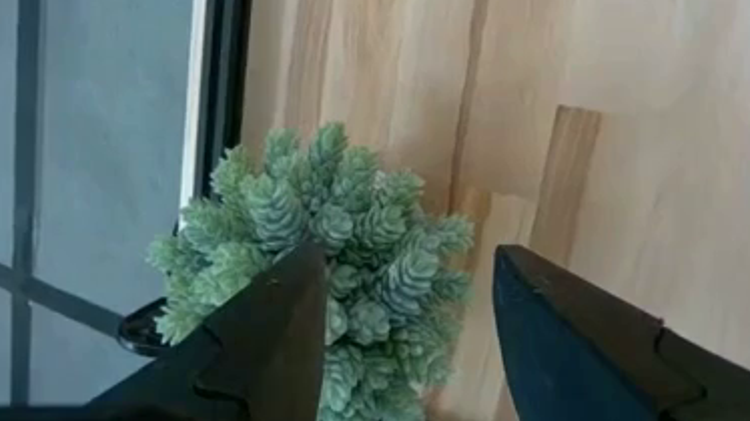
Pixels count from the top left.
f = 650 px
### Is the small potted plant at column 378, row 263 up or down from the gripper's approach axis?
down

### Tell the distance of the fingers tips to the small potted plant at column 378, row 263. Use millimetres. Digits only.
174

